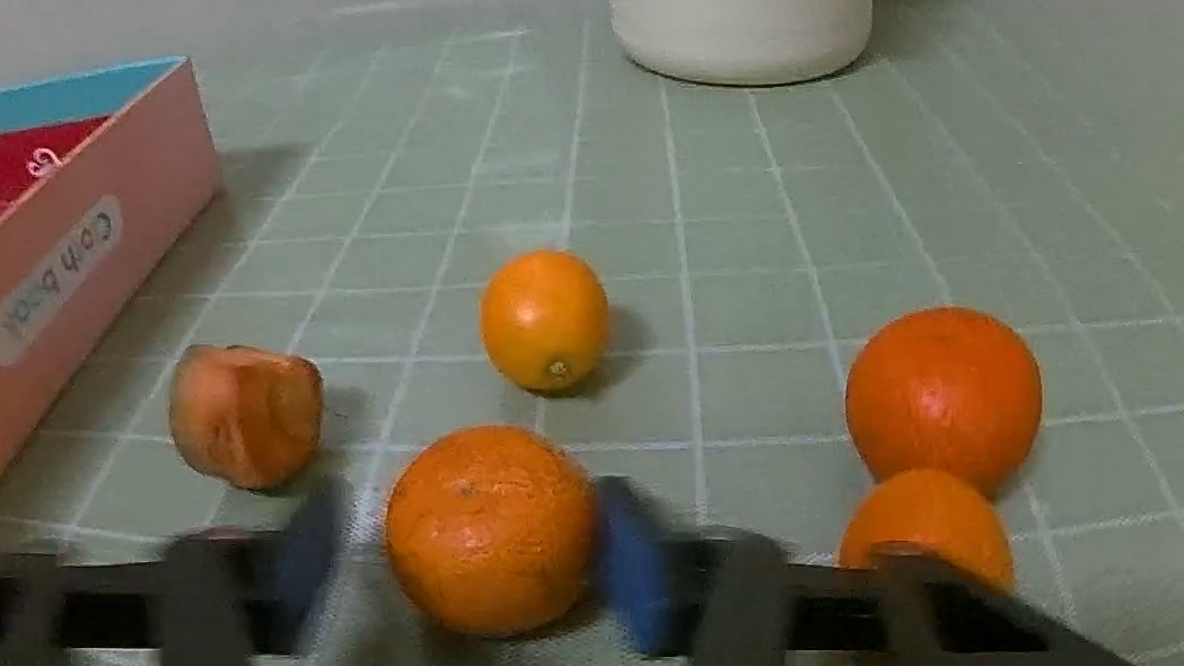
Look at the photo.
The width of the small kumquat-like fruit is 3.0 cm.
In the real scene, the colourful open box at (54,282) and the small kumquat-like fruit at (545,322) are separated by 14.6 cm, point to point.
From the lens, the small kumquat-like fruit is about 18.9 cm away.
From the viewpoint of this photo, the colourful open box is 23.0 cm away.
